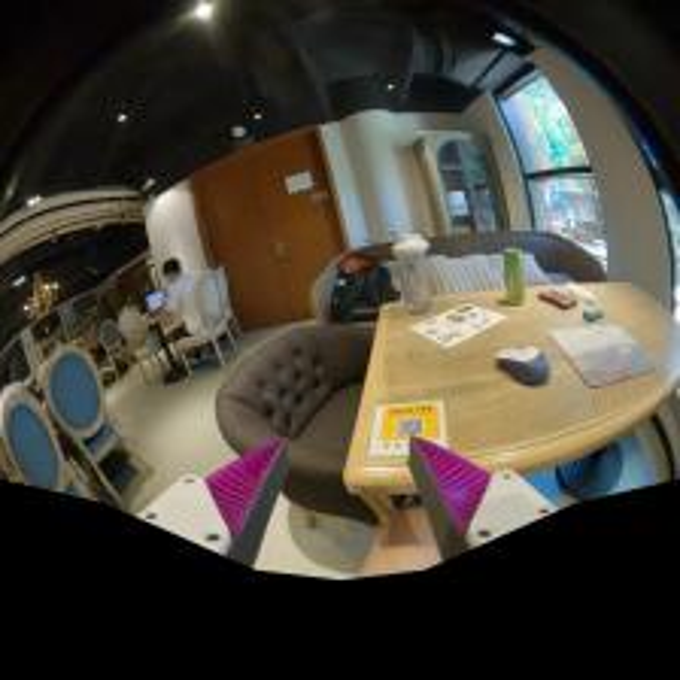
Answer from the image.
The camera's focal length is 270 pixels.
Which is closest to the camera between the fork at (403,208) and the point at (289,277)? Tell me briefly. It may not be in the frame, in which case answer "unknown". unknown
How far from the camera would you say the point at (338,420) is? Tell me briefly. That's 0.79m.
Check whether the distance from the camera to the point at (144,332) is below 1.2m. nope
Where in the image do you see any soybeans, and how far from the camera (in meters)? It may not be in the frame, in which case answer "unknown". unknown
how far away is the person at (174,292) from the point at (490,299)
Tell me briefly. It may not be in the frame, in which case answer "unknown". 2.60m or so.
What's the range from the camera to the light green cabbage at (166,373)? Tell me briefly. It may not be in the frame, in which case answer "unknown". unknown
